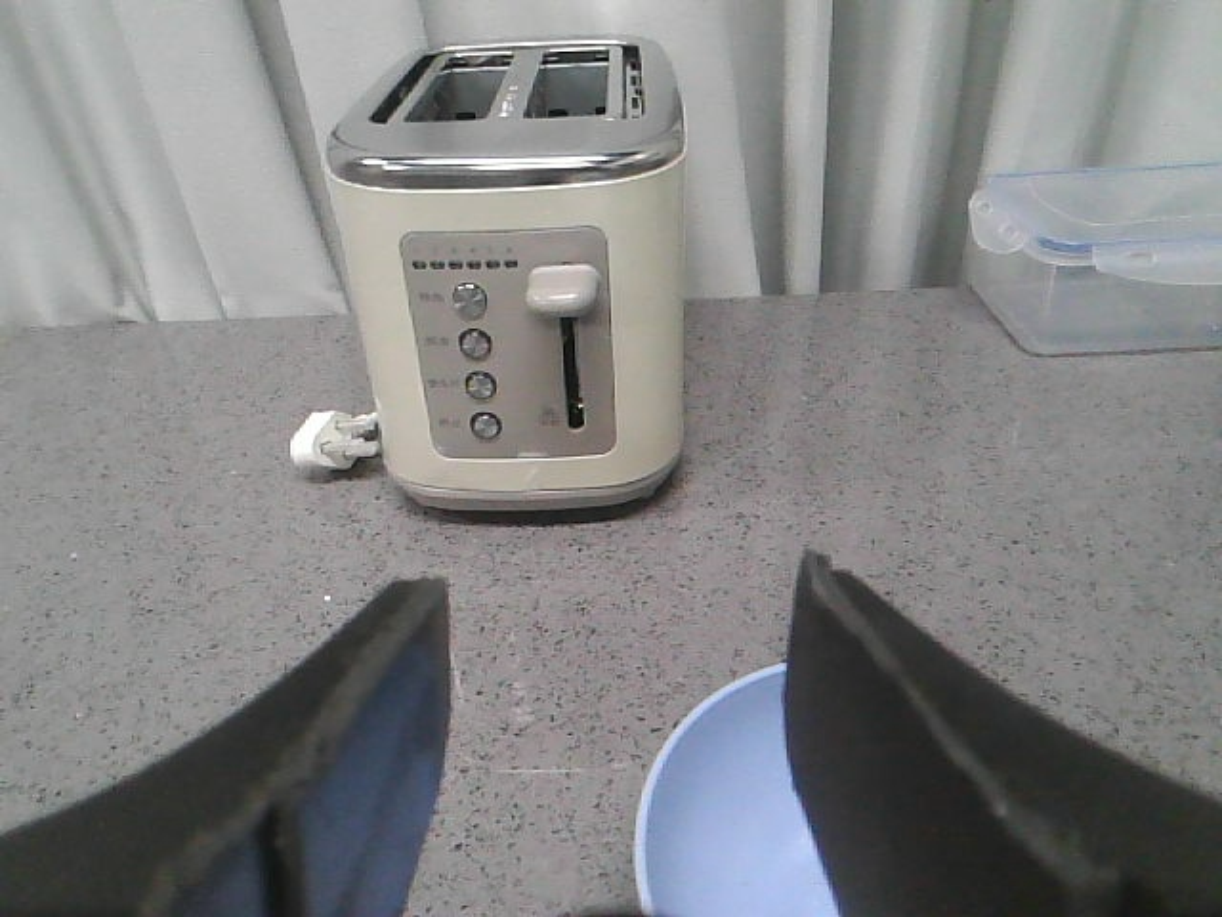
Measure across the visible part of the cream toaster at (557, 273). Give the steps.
Real span ≈ 14.2 cm
Endpoints: (347, 283), (681, 268)
Apparent span = √((681 − 347)² + (283 − 268)²) = 334 px
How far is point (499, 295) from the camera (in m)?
0.382
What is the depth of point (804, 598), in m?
0.111
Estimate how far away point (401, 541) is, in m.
0.452
